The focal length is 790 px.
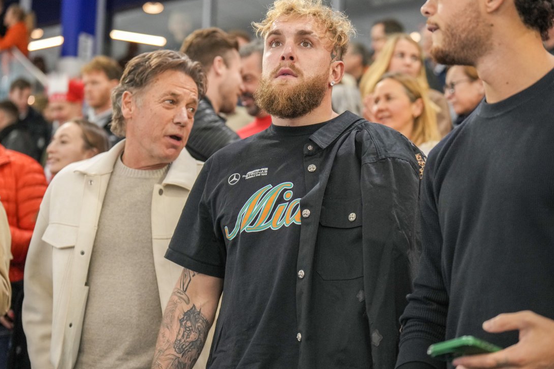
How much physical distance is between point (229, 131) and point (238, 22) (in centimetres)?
777

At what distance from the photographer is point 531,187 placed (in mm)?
2017

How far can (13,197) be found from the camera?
4.60 meters

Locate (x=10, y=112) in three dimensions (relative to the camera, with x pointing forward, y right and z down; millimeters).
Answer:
(7669, -2585, -701)

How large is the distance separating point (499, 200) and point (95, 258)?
2.13 metres

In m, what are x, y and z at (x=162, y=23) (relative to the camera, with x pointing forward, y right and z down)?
(12.77, -1.84, -2.61)

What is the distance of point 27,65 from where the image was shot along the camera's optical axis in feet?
33.5

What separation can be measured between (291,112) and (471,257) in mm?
1064

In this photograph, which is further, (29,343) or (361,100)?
(361,100)

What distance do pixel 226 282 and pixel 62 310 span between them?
1033 millimetres

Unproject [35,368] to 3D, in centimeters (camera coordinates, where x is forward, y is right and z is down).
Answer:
(365, -112, 85)

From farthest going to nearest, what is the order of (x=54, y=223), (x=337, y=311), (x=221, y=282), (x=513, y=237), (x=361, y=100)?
(x=361, y=100), (x=54, y=223), (x=221, y=282), (x=337, y=311), (x=513, y=237)

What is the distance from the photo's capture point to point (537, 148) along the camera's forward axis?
203 centimetres

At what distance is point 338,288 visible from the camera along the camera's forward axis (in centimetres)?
261

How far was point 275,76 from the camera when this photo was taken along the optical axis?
120 inches

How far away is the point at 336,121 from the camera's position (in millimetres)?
2975

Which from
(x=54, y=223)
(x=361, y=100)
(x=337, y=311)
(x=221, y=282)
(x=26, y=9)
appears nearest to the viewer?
(x=337, y=311)

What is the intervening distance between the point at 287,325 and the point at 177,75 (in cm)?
167

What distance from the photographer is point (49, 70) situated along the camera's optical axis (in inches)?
495

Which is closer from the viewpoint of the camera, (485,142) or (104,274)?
(485,142)

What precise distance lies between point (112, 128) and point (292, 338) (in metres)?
1.89

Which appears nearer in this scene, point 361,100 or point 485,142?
point 485,142

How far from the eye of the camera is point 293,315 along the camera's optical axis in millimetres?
2649
